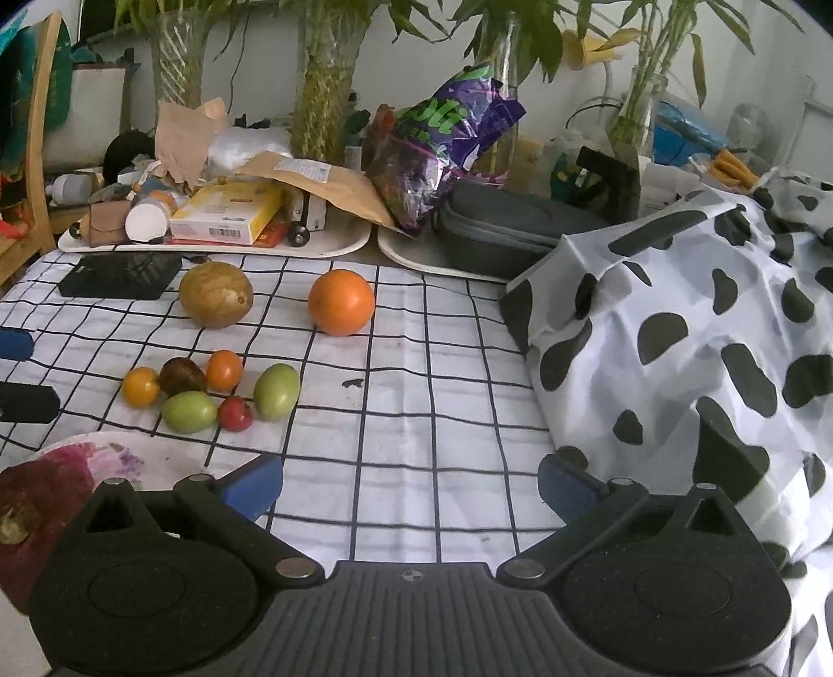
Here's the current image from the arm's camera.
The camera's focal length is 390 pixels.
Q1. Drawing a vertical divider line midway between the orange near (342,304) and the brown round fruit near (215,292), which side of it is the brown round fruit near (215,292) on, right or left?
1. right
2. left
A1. 2. left

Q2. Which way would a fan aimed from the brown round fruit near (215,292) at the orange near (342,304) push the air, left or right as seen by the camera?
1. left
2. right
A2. 2. right

